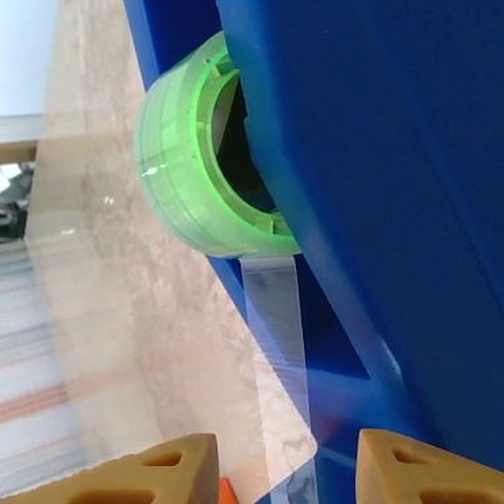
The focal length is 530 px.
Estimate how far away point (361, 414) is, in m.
0.11
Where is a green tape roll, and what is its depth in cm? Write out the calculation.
Position in the image: (195, 158)
Endpoints: (170, 70), (235, 258)
Size in the image = √((235 − 170)² + (258 − 70)²) = 199 px
Actual size ≈ 3.4 cm
Depth = focal length × actual size / size in the image = 530 × 3.4 / 199 = 9.1 cm
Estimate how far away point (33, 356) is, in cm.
88.3
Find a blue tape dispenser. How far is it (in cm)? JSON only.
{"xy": [424, 172], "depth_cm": 8.8}
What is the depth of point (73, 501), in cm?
7.0
